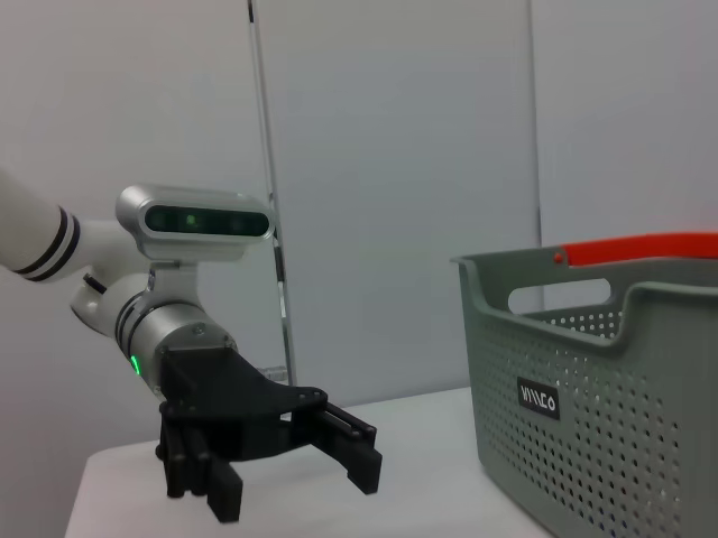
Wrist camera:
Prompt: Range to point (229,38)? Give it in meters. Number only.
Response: 0.789

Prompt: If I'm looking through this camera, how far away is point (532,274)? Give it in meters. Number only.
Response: 0.657

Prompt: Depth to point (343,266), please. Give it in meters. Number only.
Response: 0.849

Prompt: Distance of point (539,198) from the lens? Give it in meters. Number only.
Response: 0.895

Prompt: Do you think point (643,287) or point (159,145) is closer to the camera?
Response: point (643,287)

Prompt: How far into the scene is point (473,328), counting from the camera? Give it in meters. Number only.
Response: 0.578

